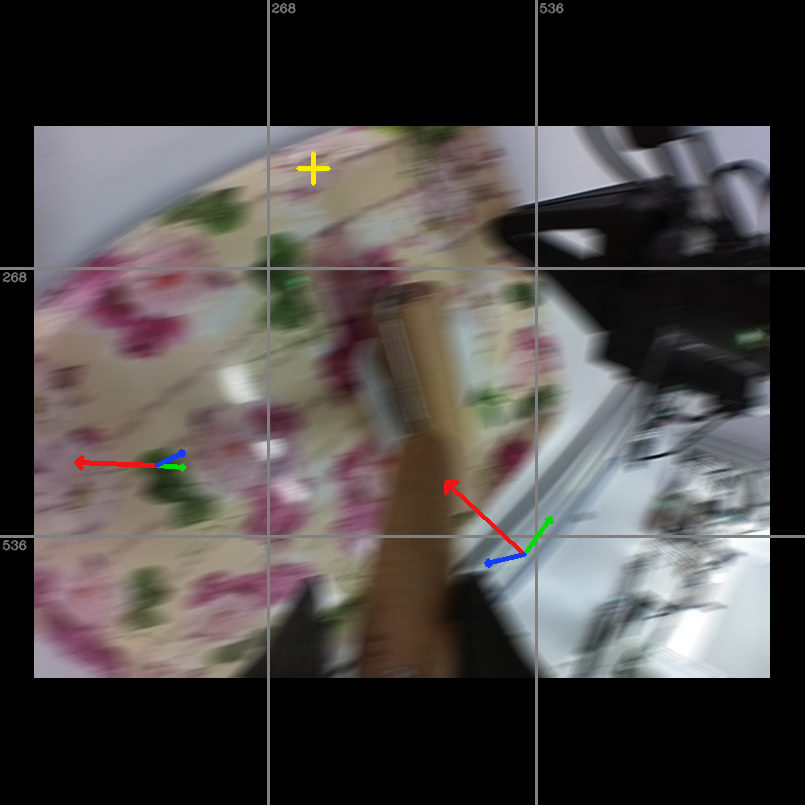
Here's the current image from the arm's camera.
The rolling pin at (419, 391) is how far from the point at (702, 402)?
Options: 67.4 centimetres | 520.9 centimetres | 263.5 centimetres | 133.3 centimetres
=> 67.4 centimetres
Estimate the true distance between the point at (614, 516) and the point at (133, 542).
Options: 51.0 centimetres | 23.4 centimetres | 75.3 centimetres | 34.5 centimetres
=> 51.0 centimetres
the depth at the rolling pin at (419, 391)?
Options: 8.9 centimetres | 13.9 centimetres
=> 13.9 centimetres
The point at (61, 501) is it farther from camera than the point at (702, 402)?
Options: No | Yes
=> No
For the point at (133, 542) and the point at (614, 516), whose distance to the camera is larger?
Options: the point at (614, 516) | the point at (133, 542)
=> the point at (614, 516)
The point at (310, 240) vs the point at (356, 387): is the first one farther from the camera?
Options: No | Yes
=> No
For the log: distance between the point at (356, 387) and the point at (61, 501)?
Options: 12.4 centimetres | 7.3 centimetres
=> 12.4 centimetres
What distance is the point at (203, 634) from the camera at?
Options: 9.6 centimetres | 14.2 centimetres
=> 14.2 centimetres
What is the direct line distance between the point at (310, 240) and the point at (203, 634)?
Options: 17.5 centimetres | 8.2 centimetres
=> 17.5 centimetres
